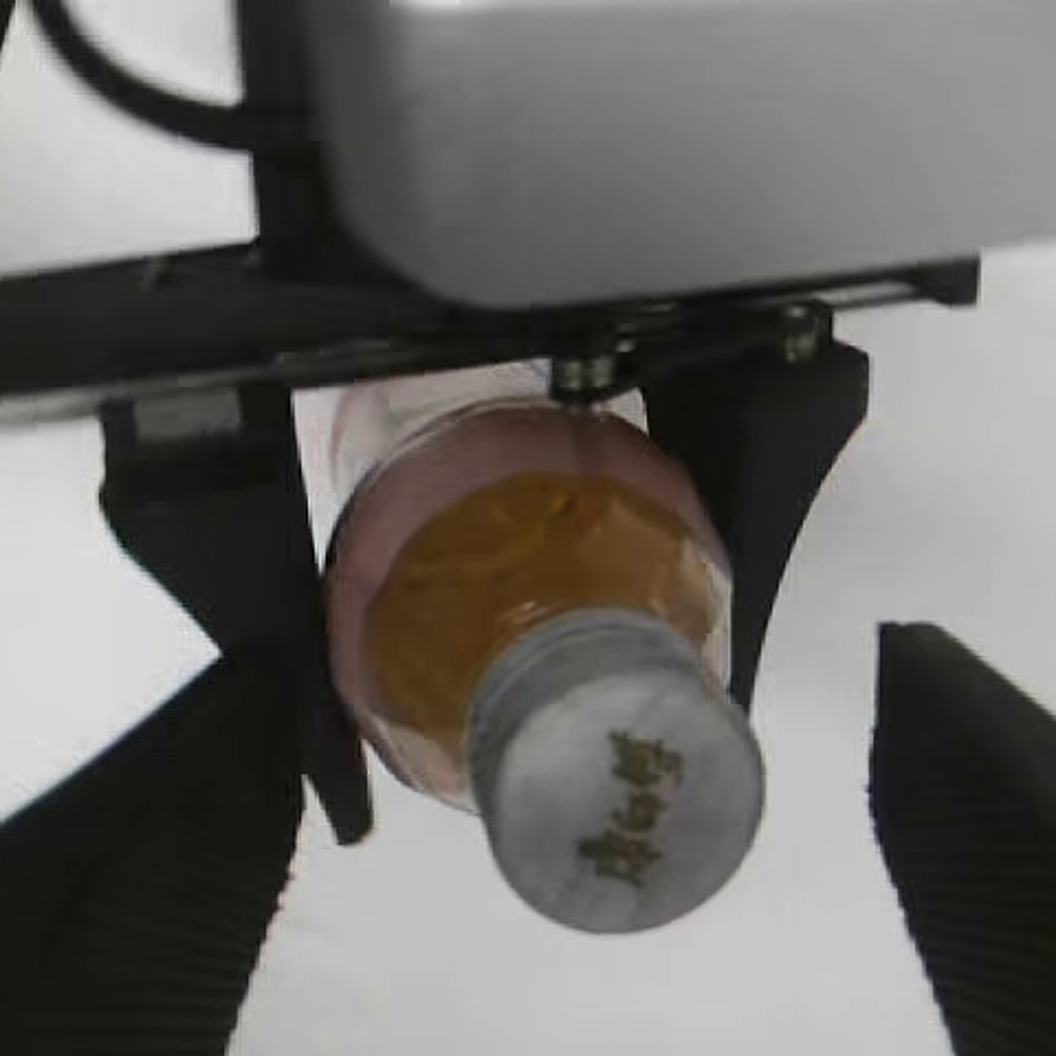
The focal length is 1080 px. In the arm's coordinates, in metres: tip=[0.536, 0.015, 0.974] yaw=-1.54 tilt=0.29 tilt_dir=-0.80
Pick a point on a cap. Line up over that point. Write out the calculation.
Cap: pixel (617, 768)
Where the gripper would land: (595, 712)
Gap right in the picture ≈ -0.001 m
Gap up in the picture ≈ 0.002 m
Picture right, in the arm's axes = (cos(yaw), sin(yaw)) = (cos(-1.54), sin(-1.54)) = (0.031, -1.000)
Picture up, in the arm's axes = (-sin(yaw), cos(yaw)) = (1.000, 0.031)
Move = gap right × picture right + gap up × picture up = -0.001 × (0.031, -1.000) + 0.002 × (1.000, 0.031) = (0.002, 0.001) m
Goal = tip + move = (0.536, 0.015) + (0.002, 0.001) = (0.538, 0.016) m
Distance to move = √(0.002² + 0.001²) = 0.002 m
Lined up already (within 0.02 m)? 0.002 < 0.02, so yes
